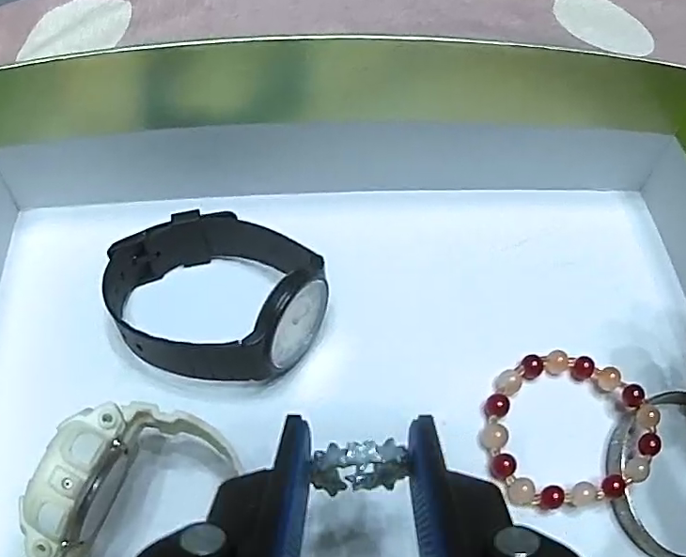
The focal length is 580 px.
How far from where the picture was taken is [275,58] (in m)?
0.17

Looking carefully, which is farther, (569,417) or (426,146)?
(426,146)

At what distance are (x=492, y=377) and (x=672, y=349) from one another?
0.08 m

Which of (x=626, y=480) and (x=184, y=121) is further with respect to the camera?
(x=184, y=121)

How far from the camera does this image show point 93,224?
0.680 feet

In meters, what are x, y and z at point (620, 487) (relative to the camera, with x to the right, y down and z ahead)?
(0.085, 0.064, 0.155)

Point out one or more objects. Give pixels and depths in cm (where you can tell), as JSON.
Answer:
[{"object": "metal bangle", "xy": [676, 478]}, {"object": "small silvery star-link bracelet", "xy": [358, 469]}, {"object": "cream watch", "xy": [85, 487], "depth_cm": 12.2}, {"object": "black watch", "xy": [215, 299], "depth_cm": 19.5}]

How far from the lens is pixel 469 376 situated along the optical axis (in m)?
0.19

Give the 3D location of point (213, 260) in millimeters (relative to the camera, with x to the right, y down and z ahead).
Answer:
(-46, -6, 203)

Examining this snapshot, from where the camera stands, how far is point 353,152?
20.4cm

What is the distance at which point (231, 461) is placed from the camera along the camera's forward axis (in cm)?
14.5

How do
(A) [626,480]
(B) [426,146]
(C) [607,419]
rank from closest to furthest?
(A) [626,480], (C) [607,419], (B) [426,146]

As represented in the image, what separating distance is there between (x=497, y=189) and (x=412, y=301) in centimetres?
6.4

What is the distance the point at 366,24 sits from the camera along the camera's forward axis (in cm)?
29.2

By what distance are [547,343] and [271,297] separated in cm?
9.9

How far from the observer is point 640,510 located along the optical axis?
0.16m

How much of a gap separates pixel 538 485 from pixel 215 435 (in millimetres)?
100

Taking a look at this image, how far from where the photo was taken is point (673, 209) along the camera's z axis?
210 mm
